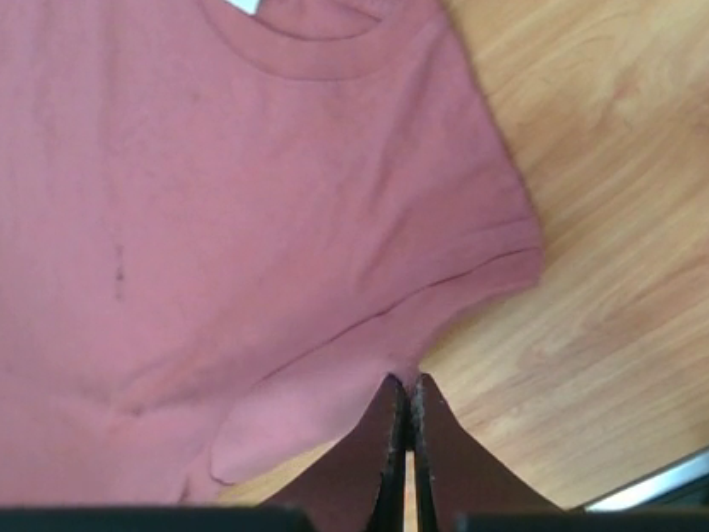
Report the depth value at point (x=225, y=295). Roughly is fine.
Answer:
16 in
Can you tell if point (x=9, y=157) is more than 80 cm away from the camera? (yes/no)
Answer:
No
